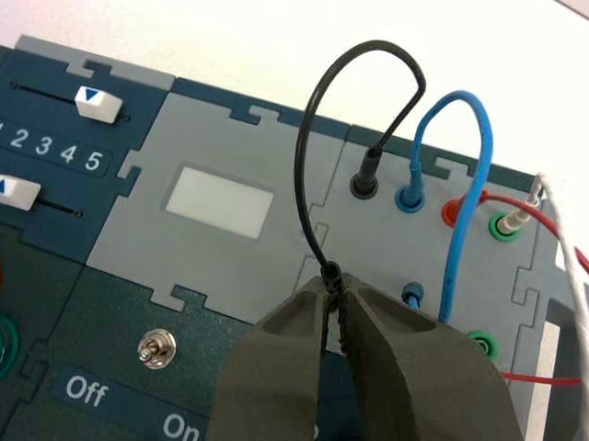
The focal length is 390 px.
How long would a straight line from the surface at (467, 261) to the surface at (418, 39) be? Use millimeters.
I get 203 mm.
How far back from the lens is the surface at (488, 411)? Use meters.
It's 0.069 m away.
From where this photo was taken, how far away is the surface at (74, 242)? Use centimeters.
19.2 cm from the camera.
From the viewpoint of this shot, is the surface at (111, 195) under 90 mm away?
no
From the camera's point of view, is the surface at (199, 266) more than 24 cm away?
no
